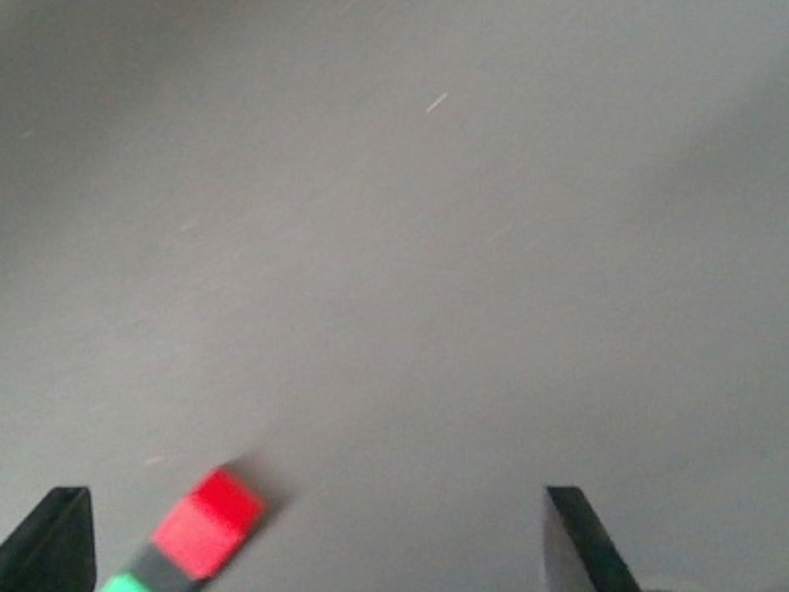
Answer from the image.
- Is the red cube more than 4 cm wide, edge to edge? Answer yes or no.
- Yes
